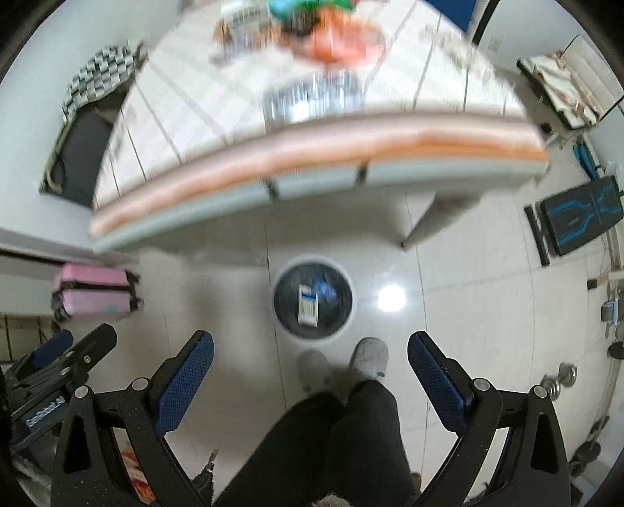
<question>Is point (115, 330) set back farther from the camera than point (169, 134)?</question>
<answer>yep</answer>
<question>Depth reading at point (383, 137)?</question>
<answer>Maybe 200 mm.</answer>
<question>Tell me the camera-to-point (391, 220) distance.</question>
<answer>Roughly 899 mm from the viewpoint.</answer>
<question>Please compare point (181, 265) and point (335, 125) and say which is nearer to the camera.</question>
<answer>Point (335, 125), I think.</answer>
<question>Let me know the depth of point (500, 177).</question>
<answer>The camera is 186 mm from point (500, 177).</answer>
